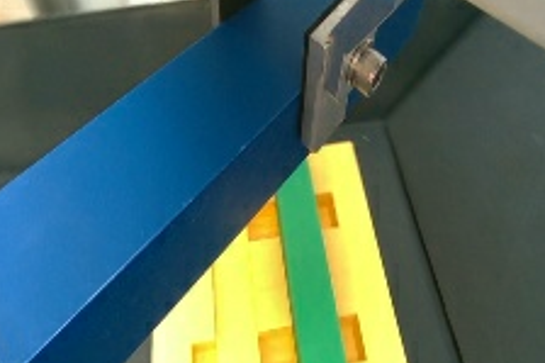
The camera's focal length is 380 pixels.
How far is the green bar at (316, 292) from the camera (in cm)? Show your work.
Actual size ~ 3.7 cm
Edge pixels: (291, 297), (332, 290)
Size in pixels = sqrt((332 - 291)**2 + (297 - 290)**2) = 42 px
Depth = focal length * actual size / size in pixels = 380 * 3.7 / 42 = 33.5 cm
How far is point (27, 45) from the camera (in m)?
0.39
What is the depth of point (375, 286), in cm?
37.2
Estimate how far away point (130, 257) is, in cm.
10.1
